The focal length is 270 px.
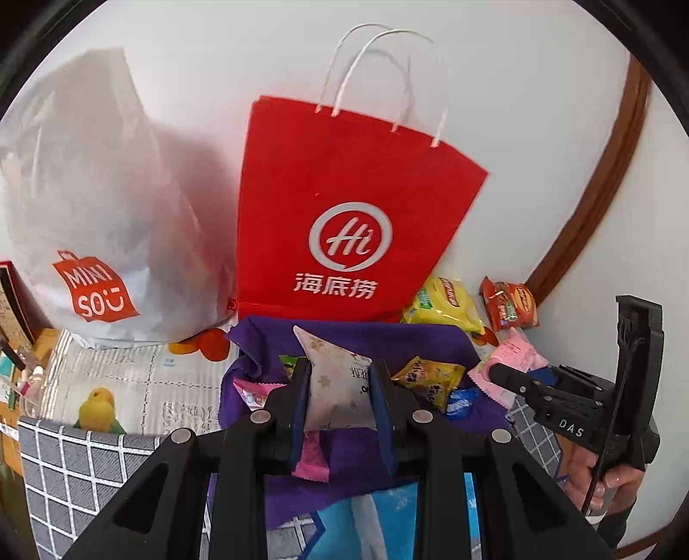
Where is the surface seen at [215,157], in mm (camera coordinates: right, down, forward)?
(-144, -165, 252)

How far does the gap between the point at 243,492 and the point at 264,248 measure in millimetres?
233

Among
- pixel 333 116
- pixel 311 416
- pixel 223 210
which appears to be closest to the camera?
pixel 311 416

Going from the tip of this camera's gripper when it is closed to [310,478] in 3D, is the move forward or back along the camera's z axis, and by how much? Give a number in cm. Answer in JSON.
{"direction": "forward", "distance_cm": 7.6}

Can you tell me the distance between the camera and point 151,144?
151 mm

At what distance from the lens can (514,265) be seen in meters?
0.526

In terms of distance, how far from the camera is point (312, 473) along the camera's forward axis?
0.208 meters

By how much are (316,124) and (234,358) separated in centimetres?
26.5

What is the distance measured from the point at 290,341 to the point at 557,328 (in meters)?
0.654

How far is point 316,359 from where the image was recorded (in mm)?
112

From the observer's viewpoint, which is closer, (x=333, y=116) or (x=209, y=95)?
(x=333, y=116)

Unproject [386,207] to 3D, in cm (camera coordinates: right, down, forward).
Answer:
(4.4, -8.7, 23.9)

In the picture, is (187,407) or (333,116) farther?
(187,407)

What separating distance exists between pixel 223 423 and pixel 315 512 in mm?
124

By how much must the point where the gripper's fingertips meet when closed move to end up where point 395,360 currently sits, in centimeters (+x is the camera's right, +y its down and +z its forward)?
(7.6, 4.9, 21.9)

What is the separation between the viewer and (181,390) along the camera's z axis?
0.800 ft

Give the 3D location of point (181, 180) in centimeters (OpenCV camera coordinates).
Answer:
(-19.0, -14.3, 25.5)

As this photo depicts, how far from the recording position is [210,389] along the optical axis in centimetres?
25.8

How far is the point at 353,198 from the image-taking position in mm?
228

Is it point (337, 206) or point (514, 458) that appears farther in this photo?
point (337, 206)

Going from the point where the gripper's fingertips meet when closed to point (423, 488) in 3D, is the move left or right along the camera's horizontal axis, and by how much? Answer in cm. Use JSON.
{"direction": "right", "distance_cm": 2.0}

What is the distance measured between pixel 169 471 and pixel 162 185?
226 mm

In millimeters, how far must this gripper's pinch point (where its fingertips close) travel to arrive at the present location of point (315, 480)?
160

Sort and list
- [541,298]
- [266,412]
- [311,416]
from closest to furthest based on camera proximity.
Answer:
[266,412] → [311,416] → [541,298]

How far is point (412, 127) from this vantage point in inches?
10.85

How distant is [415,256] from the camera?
288mm

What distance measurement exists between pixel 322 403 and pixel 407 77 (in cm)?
33.7
